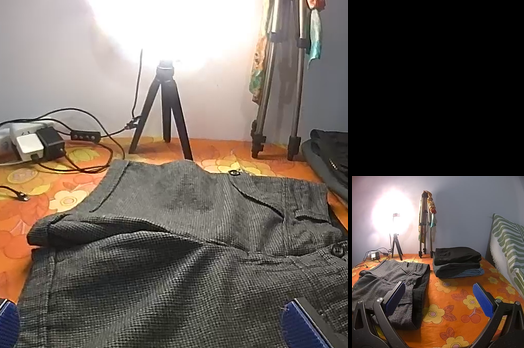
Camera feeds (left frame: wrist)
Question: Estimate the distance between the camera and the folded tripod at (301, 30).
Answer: roughly 21.1 inches

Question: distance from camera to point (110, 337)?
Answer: roughly 9.2 inches

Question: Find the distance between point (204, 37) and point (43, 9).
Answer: roughly 13.4 inches

